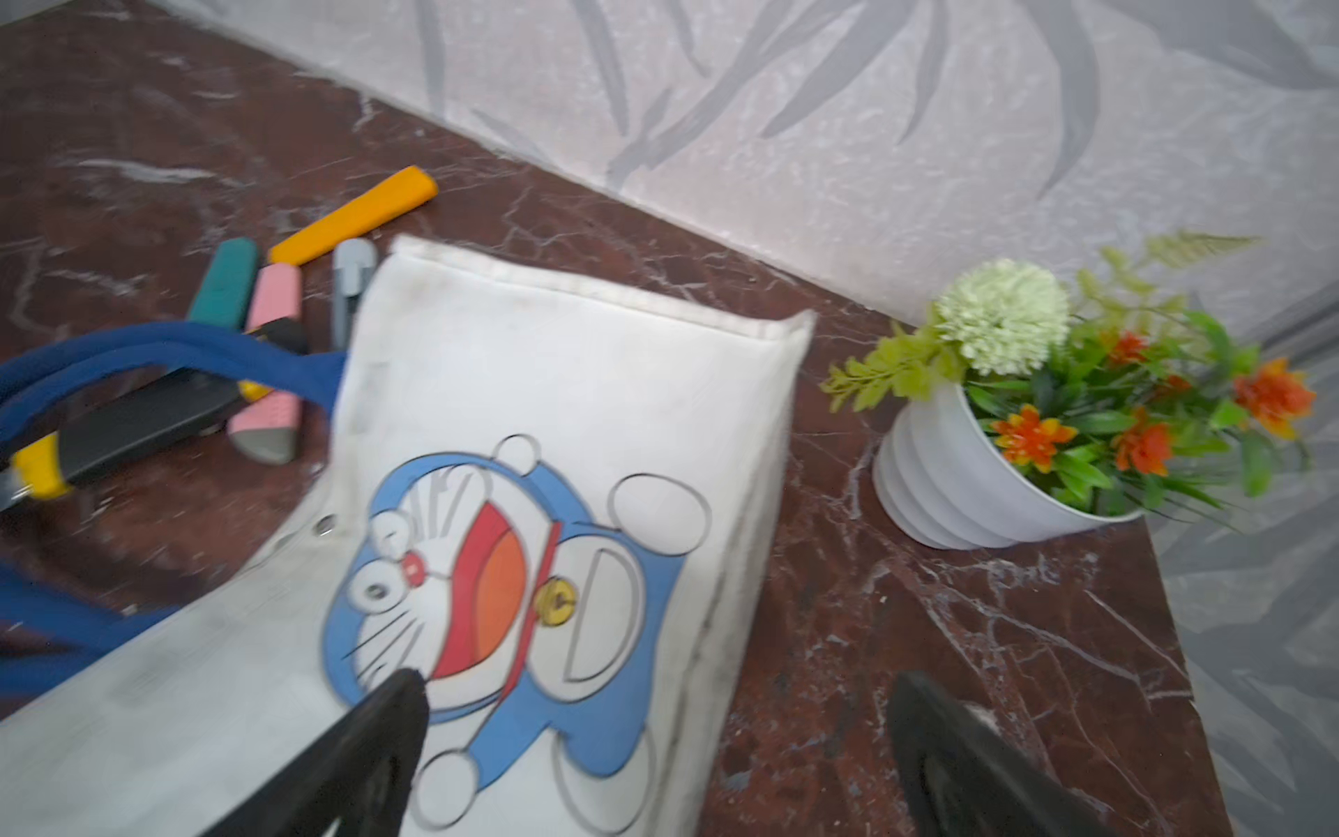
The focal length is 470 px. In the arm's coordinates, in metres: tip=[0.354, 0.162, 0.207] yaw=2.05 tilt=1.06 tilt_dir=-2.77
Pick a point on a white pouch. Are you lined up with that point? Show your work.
White pouch: at (541, 501)
Going straight down, the gripper lands at: (602, 722)
Offset right in the picture: about -0.036 m
Offset up in the picture: about 0.089 m
Picture right, in the arm's axes = (cos(yaw), sin(yaw)) = (cos(2.05), sin(2.05)) = (-0.461, 0.887)
Picture up, in the arm's axes = (-sin(yaw), cos(yaw)) = (-0.887, -0.461)
Move = offset right * picture right + offset up * picture up = -0.036 * (-0.461, 0.887) + 0.089 * (-0.887, -0.461) = (-0.062, -0.073) m
Goal = tip + move = (0.354, 0.162) + (-0.062, -0.073) = (0.292, 0.089) m
Length of the move = sqrt((-0.062)^2 + (-0.073)^2) = 0.096 m
Lined up (within 0.02 m)? 0.096 >= 0.02, so no
